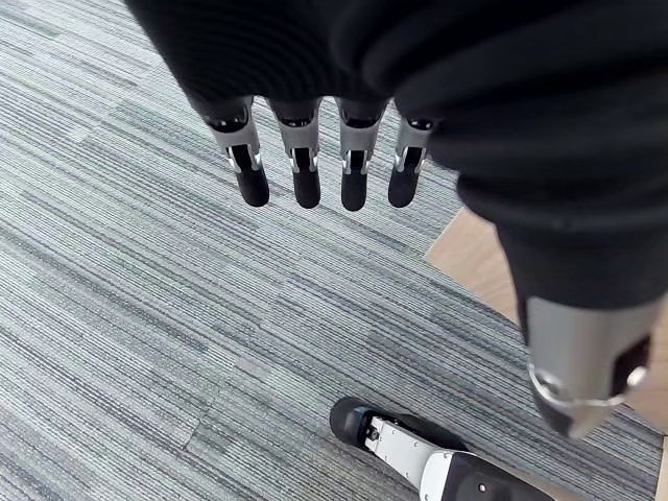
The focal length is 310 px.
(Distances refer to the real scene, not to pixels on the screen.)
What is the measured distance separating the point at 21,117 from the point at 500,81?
867mm

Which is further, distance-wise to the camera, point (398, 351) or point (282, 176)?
point (282, 176)

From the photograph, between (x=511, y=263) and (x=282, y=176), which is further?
(x=282, y=176)

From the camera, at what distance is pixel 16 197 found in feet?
1.748

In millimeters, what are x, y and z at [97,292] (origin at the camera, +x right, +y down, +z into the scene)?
(-376, 51, 485)

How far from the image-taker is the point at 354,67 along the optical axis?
5.6 cm

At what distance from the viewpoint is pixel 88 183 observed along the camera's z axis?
0.548 meters

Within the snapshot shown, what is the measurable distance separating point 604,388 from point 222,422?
47.9cm

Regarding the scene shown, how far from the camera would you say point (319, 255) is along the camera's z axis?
0.528 m

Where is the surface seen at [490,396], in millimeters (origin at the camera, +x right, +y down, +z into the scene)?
(211, 198, 462)

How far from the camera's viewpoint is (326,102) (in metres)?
0.647

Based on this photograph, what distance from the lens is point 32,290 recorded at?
0.482m

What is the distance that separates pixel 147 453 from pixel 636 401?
631 mm

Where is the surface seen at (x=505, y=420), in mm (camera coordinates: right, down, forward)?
(228, 228, 452)

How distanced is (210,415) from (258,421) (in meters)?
0.066

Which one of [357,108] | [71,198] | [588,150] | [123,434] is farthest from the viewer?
[71,198]

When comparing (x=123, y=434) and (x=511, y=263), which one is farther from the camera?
(x=123, y=434)

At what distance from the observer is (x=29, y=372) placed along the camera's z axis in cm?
44.4

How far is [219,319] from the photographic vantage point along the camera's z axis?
480mm

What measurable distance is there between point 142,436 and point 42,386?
16.3 centimetres

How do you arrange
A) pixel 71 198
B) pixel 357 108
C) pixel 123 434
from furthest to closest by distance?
1. pixel 71 198
2. pixel 123 434
3. pixel 357 108

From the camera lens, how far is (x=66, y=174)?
21.74 inches

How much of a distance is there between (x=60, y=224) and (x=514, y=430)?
0.766 m
